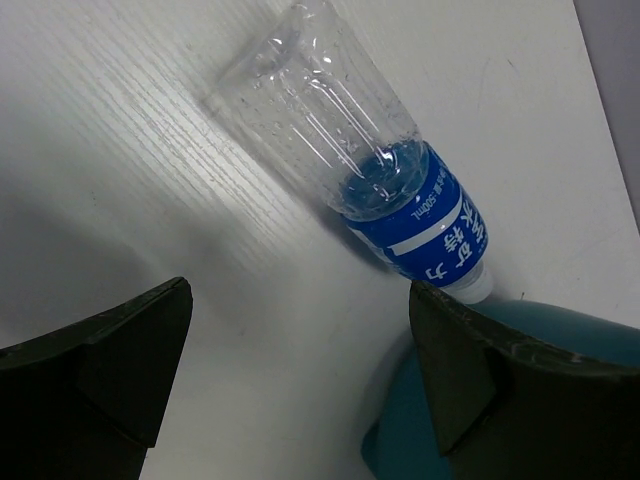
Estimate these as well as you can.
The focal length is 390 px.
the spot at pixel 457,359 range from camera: 4 inches
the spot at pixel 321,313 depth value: 10 inches
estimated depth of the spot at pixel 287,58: 8 inches
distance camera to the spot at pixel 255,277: 9 inches
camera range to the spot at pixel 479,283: 10 inches
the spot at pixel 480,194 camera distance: 12 inches
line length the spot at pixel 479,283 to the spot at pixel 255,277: 6 inches
